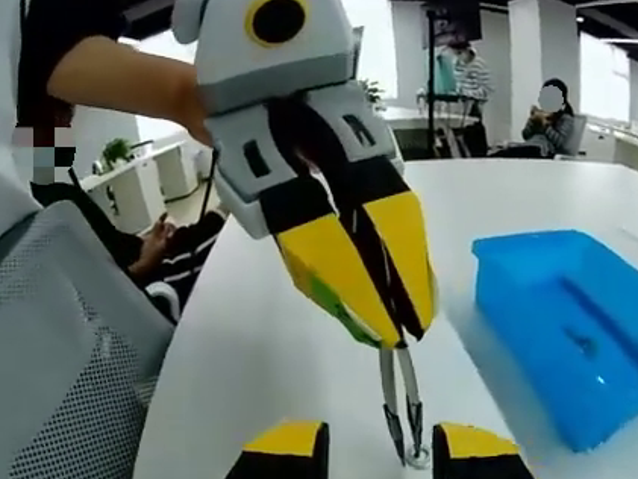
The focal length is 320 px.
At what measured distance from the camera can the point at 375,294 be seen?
3.58 inches

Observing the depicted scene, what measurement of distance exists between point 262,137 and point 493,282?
0.17m

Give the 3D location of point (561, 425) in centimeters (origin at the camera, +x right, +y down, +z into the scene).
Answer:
(12.9, 10.0, 11.5)

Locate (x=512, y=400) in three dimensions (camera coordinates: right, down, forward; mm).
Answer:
(111, 94, 144)

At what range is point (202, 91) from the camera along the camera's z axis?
13.2cm

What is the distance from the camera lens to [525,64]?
10.401 ft

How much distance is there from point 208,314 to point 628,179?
98.5 centimetres

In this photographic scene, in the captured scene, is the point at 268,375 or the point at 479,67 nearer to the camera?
the point at 268,375

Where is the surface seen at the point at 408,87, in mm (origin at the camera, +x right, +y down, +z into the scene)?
(1117, -2132, 3938)

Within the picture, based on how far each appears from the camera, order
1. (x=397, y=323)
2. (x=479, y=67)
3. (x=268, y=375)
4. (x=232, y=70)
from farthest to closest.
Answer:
1. (x=479, y=67)
2. (x=268, y=375)
3. (x=232, y=70)
4. (x=397, y=323)

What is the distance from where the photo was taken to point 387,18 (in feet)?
11.74

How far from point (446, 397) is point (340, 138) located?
0.498 feet

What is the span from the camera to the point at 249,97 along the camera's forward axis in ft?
0.46

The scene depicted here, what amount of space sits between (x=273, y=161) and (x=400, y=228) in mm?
56

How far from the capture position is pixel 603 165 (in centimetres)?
67.9

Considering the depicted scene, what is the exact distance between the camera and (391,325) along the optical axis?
3.45 inches

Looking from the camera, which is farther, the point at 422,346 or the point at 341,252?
the point at 422,346

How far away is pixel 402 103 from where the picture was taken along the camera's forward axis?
4028 millimetres

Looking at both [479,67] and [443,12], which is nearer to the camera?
[443,12]

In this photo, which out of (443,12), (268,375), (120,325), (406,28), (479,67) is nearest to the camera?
(268,375)

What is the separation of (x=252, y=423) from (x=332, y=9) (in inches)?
8.72

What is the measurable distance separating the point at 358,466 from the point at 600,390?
0.12 meters

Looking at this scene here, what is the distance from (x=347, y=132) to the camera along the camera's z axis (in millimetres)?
133
